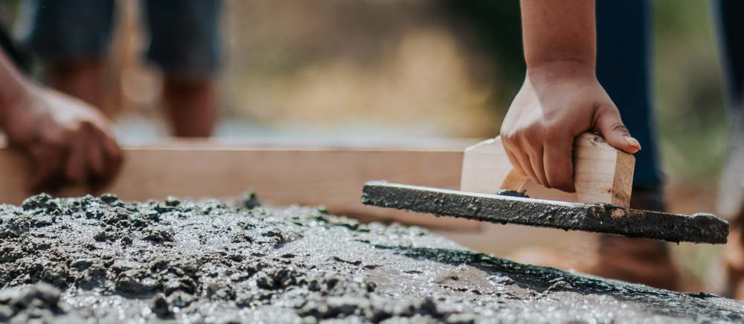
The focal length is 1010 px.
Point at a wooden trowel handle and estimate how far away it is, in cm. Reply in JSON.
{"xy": [588, 172], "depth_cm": 88.7}
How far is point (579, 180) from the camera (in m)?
0.899
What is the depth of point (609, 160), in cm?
86.5
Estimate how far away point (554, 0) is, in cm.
93.4
